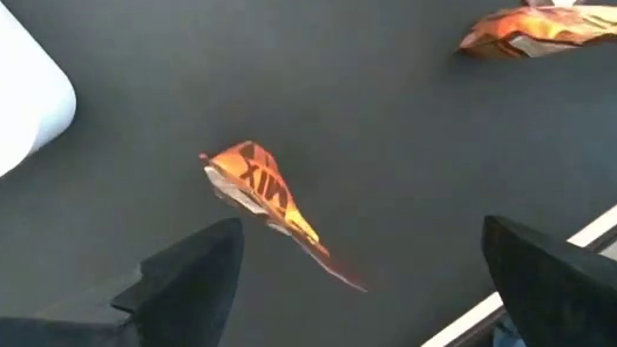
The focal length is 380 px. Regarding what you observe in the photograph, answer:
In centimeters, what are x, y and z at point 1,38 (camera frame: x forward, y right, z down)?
(15.4, -12.2, -5.4)

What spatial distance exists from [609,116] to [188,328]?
382mm

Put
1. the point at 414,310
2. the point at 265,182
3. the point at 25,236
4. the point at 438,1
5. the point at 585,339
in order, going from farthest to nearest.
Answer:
the point at 414,310 → the point at 438,1 → the point at 25,236 → the point at 265,182 → the point at 585,339

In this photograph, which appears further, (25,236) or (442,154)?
(442,154)

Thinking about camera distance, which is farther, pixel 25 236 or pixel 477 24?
pixel 477 24

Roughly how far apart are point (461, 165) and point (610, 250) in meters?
0.205

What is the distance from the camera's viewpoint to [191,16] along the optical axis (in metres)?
0.218

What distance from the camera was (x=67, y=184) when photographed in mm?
224

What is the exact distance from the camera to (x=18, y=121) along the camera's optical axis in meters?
0.149

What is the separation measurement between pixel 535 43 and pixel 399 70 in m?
0.083

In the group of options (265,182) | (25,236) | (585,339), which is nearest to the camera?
(585,339)

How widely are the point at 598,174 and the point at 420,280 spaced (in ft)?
0.636

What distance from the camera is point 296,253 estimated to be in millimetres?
275

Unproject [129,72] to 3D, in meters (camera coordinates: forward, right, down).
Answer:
(0.218, -0.101, -0.058)

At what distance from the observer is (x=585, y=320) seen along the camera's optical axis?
0.220 ft

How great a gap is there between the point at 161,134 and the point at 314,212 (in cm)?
11.3

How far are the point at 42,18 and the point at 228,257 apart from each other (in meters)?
0.187

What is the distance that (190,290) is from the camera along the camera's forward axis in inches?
3.10

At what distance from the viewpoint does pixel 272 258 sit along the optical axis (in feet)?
0.886

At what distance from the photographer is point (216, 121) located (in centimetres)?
23.7

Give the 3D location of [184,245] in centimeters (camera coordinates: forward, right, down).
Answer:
(8.4, -2.7, 1.6)

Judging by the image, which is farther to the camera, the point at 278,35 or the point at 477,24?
the point at 477,24

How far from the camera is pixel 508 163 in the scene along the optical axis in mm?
303
